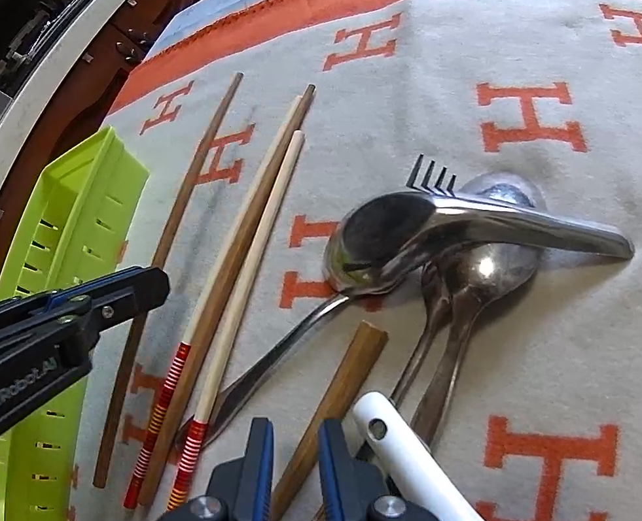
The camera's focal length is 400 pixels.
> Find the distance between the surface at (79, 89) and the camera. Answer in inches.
16.5 in
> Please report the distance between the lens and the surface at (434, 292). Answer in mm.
136 mm
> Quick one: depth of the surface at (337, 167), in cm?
18.6 cm
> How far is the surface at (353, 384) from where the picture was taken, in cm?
13.4 cm
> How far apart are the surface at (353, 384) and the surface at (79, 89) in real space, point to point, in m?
0.509 m
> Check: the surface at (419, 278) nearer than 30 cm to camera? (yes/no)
yes
